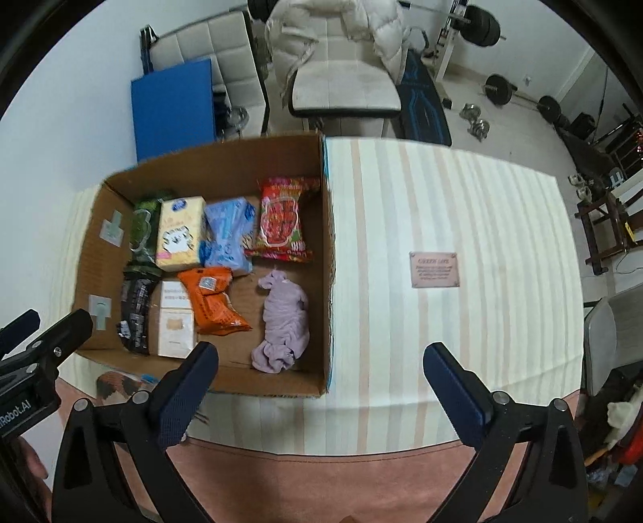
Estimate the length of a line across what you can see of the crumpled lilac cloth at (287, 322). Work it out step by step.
True size ≈ 5.0 cm
Edges: (261, 320), (308, 324)
Size in the image = √((308 - 261)² + (324 - 320)²) = 47 px
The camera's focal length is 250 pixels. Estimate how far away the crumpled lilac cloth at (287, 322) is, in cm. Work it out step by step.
Distance from the camera = focal length × true size / size in the image = 250 × 5.0 / 47 = 26.6 cm
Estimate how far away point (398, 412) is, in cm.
26.7
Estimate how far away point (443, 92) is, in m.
1.25
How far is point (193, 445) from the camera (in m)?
0.26
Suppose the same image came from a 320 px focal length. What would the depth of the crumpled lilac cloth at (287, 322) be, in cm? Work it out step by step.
Distance from the camera = focal length × true size / size in the image = 320 × 5.0 / 47 = 34.0 cm
